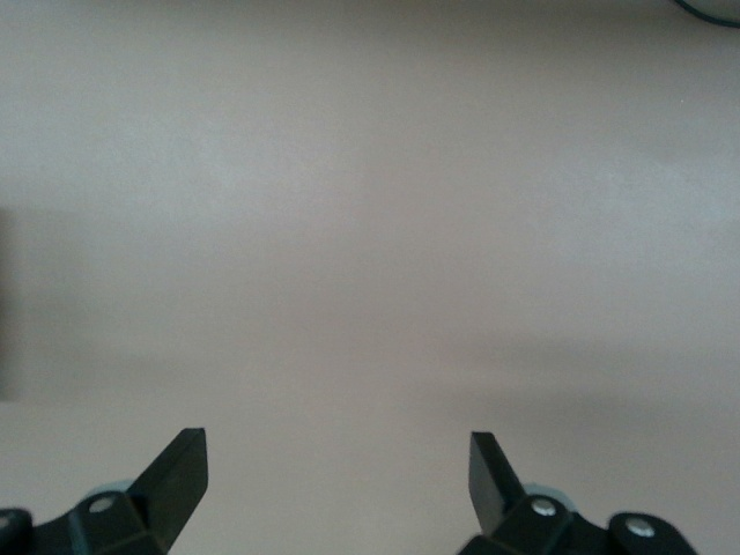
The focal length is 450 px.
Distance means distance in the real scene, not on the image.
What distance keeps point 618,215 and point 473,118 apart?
207 mm

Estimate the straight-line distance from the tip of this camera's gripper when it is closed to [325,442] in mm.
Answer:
436

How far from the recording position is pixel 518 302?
21.39 inches

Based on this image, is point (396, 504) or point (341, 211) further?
point (396, 504)

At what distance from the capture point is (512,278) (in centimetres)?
54.1

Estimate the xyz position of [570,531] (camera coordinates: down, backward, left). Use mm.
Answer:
(56, -99, -44)

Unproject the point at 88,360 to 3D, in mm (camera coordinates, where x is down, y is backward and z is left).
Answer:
(104, -570, 366)

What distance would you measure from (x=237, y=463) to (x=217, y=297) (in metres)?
0.217

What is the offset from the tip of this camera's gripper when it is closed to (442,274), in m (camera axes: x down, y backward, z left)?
(-0.065, -0.379, -0.095)

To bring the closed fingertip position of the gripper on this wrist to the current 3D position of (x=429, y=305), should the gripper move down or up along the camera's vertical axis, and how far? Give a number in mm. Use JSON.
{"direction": "up", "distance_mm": 27}

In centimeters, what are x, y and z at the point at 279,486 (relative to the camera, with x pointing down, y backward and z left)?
(26.9, -57.9, 12.2)

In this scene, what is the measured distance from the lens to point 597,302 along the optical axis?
0.540 m

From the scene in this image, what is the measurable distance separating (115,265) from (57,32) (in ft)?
0.929

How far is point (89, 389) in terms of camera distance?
574 millimetres

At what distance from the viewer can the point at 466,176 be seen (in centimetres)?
53.0

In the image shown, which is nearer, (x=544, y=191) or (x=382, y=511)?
(x=544, y=191)

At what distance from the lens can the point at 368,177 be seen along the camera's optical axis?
53.4 centimetres

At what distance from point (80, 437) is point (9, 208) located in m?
0.306

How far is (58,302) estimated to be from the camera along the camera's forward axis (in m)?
0.564

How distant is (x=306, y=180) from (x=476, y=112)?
0.708 ft

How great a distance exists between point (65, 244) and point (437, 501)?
1.882ft

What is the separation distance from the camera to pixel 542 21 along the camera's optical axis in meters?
0.510

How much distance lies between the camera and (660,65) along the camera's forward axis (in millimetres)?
509

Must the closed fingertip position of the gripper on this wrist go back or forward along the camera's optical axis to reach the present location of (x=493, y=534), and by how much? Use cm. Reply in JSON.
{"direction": "back", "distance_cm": 6.8}
